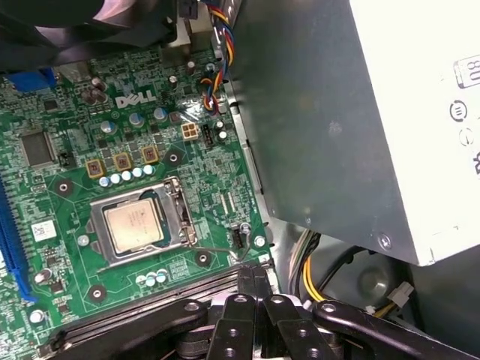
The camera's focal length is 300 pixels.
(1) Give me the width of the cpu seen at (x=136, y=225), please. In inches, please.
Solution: ~1.3 inches
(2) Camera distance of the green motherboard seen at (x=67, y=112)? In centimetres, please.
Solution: ~19.8 centimetres
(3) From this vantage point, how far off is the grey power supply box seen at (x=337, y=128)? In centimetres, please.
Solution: ~10.7 centimetres
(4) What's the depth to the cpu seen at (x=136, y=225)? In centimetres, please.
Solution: ~20.1 centimetres
